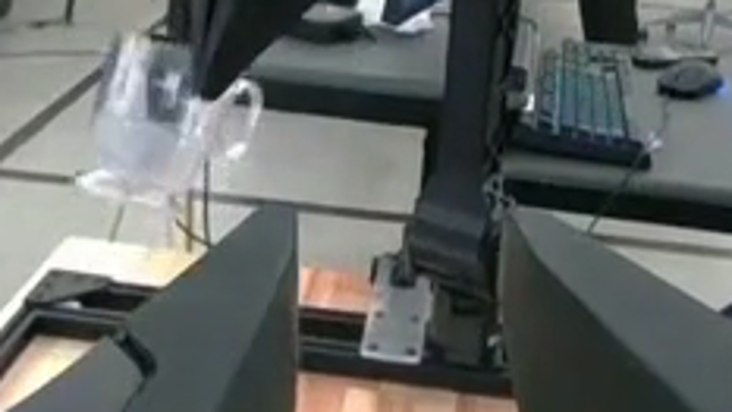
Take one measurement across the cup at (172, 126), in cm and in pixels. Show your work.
Real size ≈ 8.2 cm
Edge pixels: (153, 203), (191, 53)
Apparent size = √((191 − 153)² + (203 − 53)²) = 155 px
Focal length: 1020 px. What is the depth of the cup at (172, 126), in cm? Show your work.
Distance = focal length × real size / apparent size = 1020 × 8.2 / 155 = 54.0 cm
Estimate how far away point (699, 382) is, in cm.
6.7
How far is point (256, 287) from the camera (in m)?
0.084
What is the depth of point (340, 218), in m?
2.808
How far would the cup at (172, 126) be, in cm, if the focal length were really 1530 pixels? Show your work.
Distance = focal length × real size / apparent size = 1530 × 8.2 / 155 = 80.9 cm
